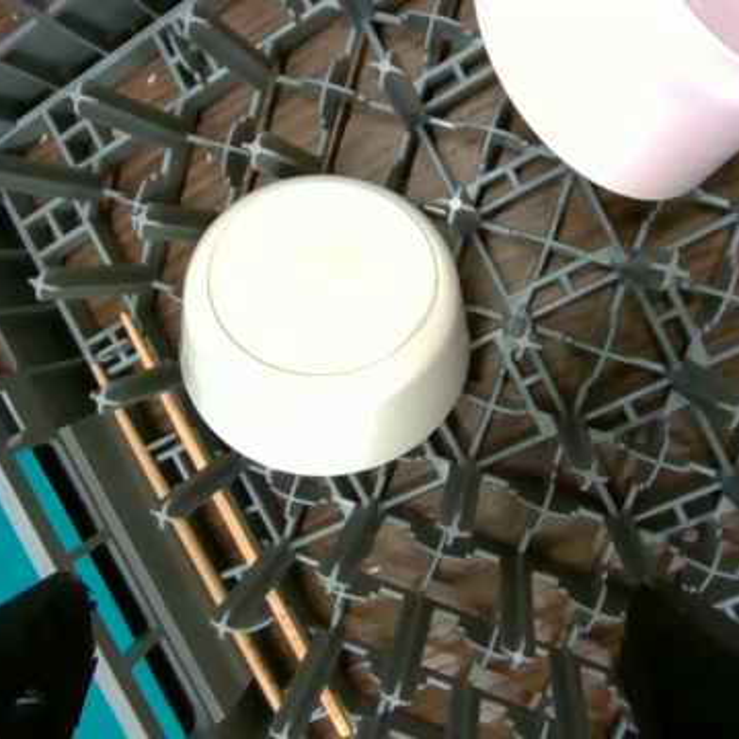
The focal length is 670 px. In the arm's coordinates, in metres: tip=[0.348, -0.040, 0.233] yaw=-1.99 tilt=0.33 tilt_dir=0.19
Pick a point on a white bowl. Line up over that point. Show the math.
White bowl: pixel (323, 352)
Spot straight below the gripper: (437, 402)
Gap right in the picture ~ -0.037 m
Gap up in the picture ~ 0.020 m
Picture right, in the arm's axes = (cos(yaw), sin(yaw)) = (cos(-1.99), sin(-1.99)) = (-0.407, -0.913)
Picture up, in the arm's axes = (-sin(yaw), cos(yaw)) = (0.913, -0.407)
Move = gap right * picture right + gap up * picture up = -0.037 * (-0.407, -0.913) + 0.020 * (0.913, -0.407) = (0.033, 0.026) m
Target = tip + move = (0.348, -0.040) + (0.033, 0.026) = (0.381, -0.014) m
Length of the move = sqrt(0.033**2 + 0.026**2) = 0.042 m
Lined up before moving (within 0.02 m)? 0.042 >= 0.02, so no
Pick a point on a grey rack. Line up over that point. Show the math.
Grey rack: pixel (40, 177)
Spot straight below the gripper: (437, 402)
Gap right in the picture ~ -0.180 m
Gap up in the picture ~ 0.085 m
Picture right, in the arm's axes = (cos(yaw), sin(yaw)) = (cos(-1.99), sin(-1.99)) = (-0.407, -0.913)
Picture up, in the arm's axes = (-sin(yaw), cos(yaw)) = (0.913, -0.407)
Move = gap right * picture right + gap up * picture up = -0.180 * (-0.407, -0.913) + 0.085 * (0.913, -0.407) = (0.151, 0.130) m
Target = tip + move = (0.348, -0.040) + (0.151, 0.130) = (0.499, 0.090) m
Length of the move = sqrt(0.151**2 + 0.130**2) = 0.199 m
Lined up before moving (within 0.02 m)? 0.199 >= 0.02, so no
